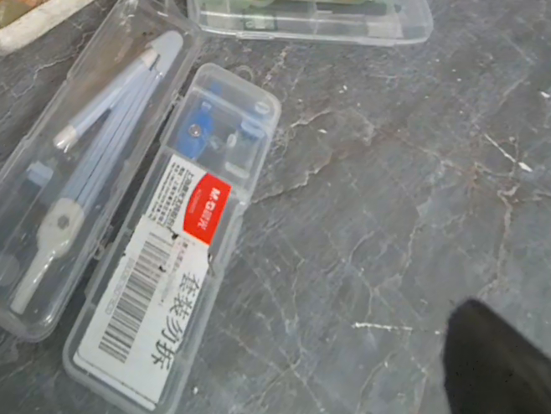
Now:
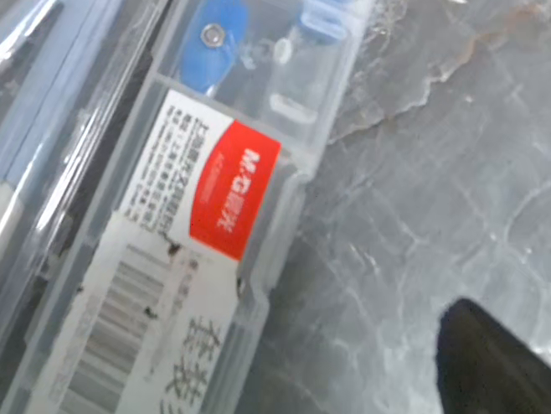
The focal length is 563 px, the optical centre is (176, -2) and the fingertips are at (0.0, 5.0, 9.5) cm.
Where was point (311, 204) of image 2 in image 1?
[245, 233]
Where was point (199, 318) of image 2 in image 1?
[188, 273]
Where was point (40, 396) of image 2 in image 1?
[100, 312]
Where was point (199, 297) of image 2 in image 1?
[188, 262]
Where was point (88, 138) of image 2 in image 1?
[123, 183]
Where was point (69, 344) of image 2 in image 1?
[117, 284]
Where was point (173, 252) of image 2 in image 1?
[174, 238]
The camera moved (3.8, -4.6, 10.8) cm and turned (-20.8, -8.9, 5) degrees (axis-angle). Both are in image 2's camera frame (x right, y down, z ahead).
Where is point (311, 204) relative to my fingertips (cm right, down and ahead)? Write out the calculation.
In image 1: (245, 233)
Lens distortion: small
Corrected for the turn = (245, 233) rotated by (20.8, 8.9, -5) degrees = (339, 10)
Parallax in y = 10 - 204 = -194 px
Pixels from centre = 10 - (-2) = 12 px
Depth = (focal length * move down - pixels from centre * move ahead) / parallax = (563 * (-4.6) - 12 * 10.8) / (-194) = (-2589.8 - 129.6) / (-194) = -2719.4 / (-194) = 14.0 cm
Right of the camera ≈ 3.4 cm
Down from the camera ≈ 4.8 cm
Offset = (right, down, depth) - fingertips = (3.4, 4.8, 14.0) - (0.0, 5.0, 9.5) = (3.4, -0.2, 4.5) cm
Between the fingers? no
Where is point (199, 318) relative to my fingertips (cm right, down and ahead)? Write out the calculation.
In image 1: (188, 273)
Lens distortion: small
Corrected for the turn = (188, 273) rotated by (20.8, 8.9, -5) degrees = (285, 46)
Parallax in y = 46 - 318 = -272 px
Pixels from centre = 46 - (-2) = 48 px
Depth = (focal length * move down - pixels from centre * move ahead) / parallax = (563 * (-4.6) - 48 * 10.8) / (-272) = (-2589.8 - 518.4) / (-272) = -3108.2 / (-272) = 11.4 cm
Right of the camera ≈ 0.5 cm
Down from the camera ≈ 6.1 cm
Offset = (right, down, depth) - fingertips = (0.5, 6.1, 11.4) - (0.0, 5.0, 9.5) = (0.5, 1.1, 1.9) cm
Between the fingers? maybe
